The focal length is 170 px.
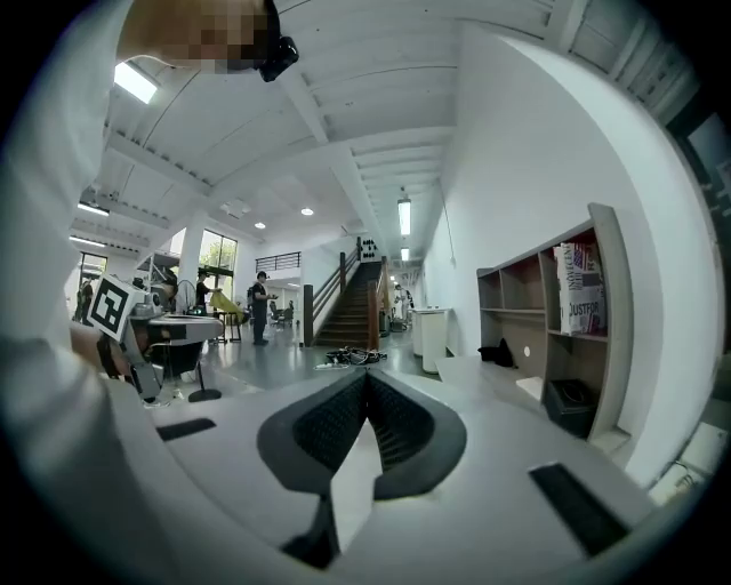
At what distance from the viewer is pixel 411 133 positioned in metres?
1.310

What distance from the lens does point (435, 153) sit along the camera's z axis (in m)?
1.761

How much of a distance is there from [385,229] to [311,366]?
3360mm

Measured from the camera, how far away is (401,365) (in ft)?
7.685

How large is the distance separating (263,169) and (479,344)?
296.8 cm

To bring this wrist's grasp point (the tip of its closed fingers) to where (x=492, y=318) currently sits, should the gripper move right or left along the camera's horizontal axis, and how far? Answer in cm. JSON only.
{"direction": "right", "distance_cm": 85.1}

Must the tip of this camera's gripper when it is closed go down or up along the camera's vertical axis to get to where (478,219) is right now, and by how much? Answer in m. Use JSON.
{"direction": "up", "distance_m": 0.604}

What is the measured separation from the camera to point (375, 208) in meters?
3.167

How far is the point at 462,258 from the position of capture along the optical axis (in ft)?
5.803

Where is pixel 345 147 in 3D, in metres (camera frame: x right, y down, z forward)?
(-0.234, -1.450, 1.515)

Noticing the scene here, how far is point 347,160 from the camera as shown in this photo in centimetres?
173.4

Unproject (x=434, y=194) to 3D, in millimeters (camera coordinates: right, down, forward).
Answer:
(1116, -1536, 2589)

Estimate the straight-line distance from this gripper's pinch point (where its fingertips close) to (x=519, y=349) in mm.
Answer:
1113

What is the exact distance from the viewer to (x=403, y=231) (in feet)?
10.806

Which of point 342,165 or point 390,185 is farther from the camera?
point 390,185

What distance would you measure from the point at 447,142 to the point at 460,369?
224.6cm

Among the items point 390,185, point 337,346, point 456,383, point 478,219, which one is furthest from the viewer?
point 337,346

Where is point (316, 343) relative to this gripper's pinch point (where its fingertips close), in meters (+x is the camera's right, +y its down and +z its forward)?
(-1.121, 1.208, 3.534)

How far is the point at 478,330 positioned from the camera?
1393mm

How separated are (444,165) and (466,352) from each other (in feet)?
7.423

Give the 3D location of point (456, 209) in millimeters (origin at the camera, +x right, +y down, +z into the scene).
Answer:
(994, -864, 1726)

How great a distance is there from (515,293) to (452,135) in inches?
65.69

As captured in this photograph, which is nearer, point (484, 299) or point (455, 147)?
point (484, 299)

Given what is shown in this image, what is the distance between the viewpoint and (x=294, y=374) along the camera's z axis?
2.006m

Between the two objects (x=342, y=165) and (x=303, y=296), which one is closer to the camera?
(x=342, y=165)

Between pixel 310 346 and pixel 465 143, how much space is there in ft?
13.314

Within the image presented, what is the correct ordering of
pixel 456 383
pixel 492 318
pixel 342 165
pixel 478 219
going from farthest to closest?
pixel 342 165 → pixel 478 219 → pixel 492 318 → pixel 456 383
